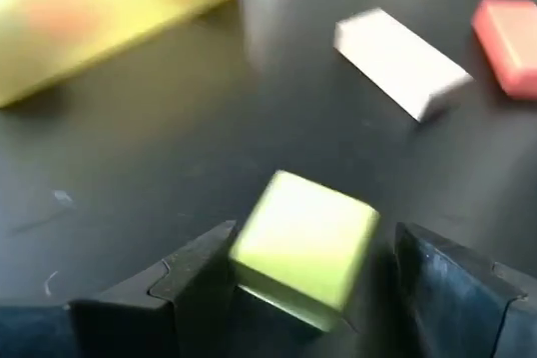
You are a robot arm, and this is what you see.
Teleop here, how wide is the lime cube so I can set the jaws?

3.3 centimeters

